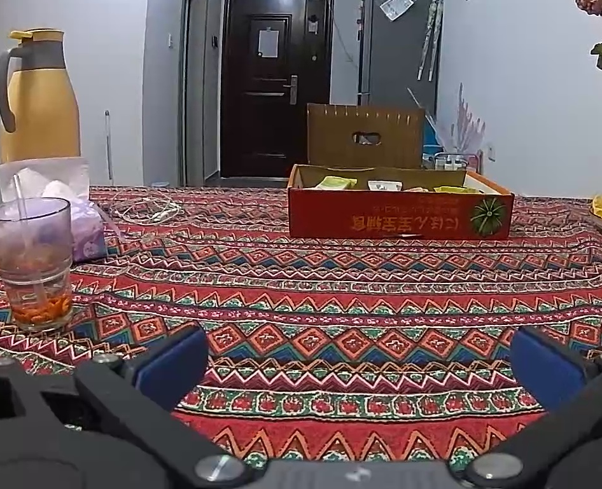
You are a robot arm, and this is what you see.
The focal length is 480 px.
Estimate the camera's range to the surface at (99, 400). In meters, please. 0.079
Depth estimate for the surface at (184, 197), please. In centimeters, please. 88.8
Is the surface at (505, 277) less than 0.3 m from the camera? No
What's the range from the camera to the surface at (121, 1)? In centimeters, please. 264.2
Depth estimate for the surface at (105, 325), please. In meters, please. 0.400
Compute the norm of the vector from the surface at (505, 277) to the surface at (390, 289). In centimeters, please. 14.4
